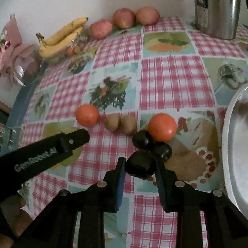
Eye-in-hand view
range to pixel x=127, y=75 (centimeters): 23.4
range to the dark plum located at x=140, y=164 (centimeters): 10.8
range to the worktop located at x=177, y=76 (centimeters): 19.5
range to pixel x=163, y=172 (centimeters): 8.8
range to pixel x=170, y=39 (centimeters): 23.9
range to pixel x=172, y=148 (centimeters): 15.7
